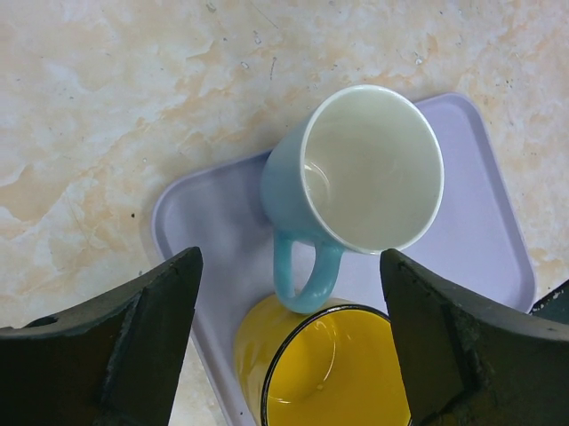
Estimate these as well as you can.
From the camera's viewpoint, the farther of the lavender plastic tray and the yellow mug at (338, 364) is the lavender plastic tray.
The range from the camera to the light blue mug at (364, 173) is 0.22 meters.
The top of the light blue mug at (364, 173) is 0.11 meters above the floor.
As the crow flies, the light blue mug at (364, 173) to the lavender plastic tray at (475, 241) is 0.17 meters.
